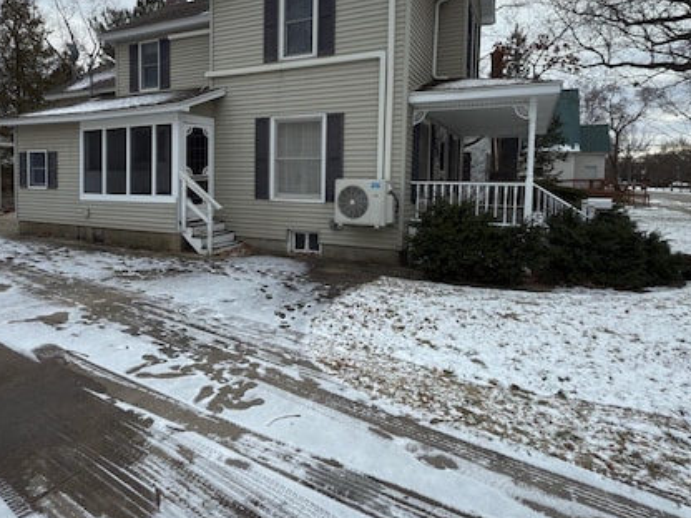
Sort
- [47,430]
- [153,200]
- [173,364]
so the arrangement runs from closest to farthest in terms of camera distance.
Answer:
[47,430]
[173,364]
[153,200]

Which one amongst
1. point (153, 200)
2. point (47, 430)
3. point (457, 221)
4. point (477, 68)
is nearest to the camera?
point (47, 430)

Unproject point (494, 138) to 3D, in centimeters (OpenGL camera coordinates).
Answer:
(476, 397, -1405)

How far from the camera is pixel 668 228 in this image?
49.2 ft

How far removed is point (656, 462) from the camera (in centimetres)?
302

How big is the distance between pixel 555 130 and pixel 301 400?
724 inches

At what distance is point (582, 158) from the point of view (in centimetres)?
3098

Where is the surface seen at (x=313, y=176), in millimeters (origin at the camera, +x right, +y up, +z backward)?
(-670, 1701, -8682)

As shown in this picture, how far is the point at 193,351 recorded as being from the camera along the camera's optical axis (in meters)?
4.29

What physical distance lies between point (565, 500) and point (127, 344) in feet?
12.5

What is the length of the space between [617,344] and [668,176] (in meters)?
83.2

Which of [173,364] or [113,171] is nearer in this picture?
[173,364]

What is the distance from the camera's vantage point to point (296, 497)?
2519 millimetres

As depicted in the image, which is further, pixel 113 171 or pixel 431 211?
pixel 113 171

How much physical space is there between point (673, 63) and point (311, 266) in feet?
63.7

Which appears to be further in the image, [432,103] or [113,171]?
[113,171]

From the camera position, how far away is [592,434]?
10.8 ft

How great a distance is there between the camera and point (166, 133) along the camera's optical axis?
8.51 m

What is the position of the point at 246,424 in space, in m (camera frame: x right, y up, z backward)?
(-0.69, -1.10, -3.16)

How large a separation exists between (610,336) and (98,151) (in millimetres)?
10032

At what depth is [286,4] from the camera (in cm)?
822

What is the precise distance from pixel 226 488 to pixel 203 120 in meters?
7.81

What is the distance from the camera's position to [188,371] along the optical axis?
3.88 m
